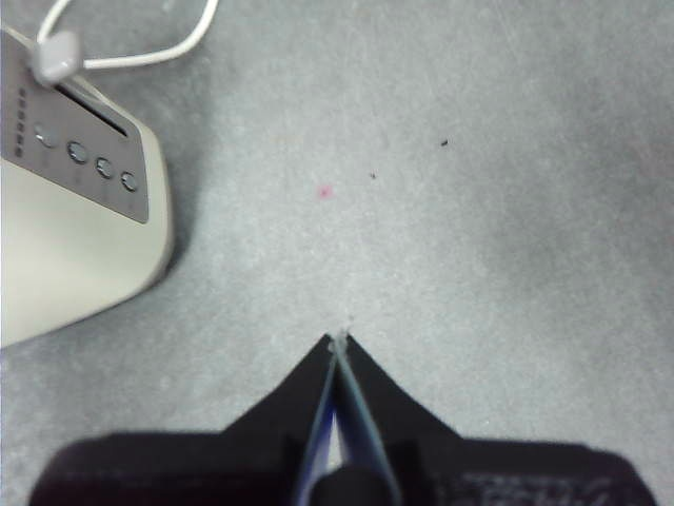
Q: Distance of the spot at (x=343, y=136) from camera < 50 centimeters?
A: yep
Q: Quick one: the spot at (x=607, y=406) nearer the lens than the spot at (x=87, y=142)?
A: yep
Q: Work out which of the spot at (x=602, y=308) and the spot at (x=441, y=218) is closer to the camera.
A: the spot at (x=602, y=308)
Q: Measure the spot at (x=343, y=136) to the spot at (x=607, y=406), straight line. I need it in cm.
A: 23.5 centimeters
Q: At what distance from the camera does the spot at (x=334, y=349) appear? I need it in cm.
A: 11.8 centimeters
